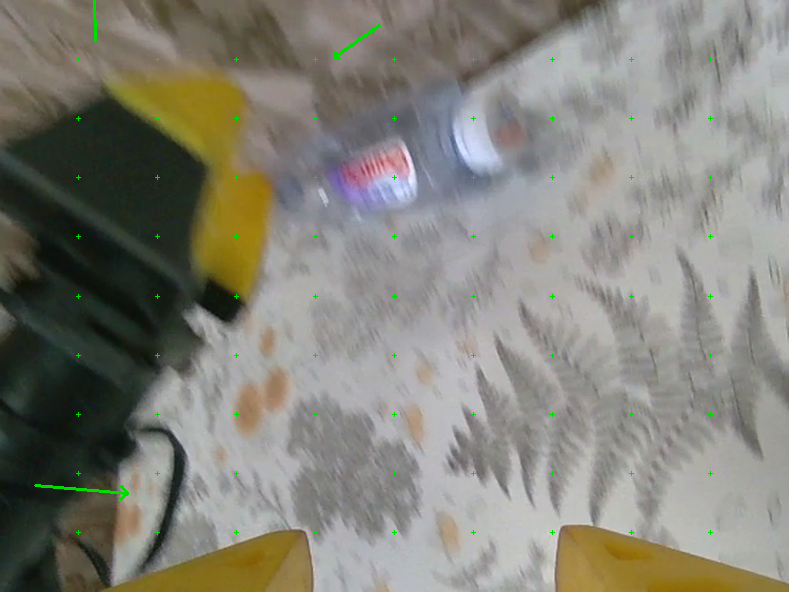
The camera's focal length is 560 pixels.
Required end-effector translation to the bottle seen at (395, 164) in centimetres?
1.5 centimetres to the left / 3.5 centimetres up / 21.3 centimetres forward
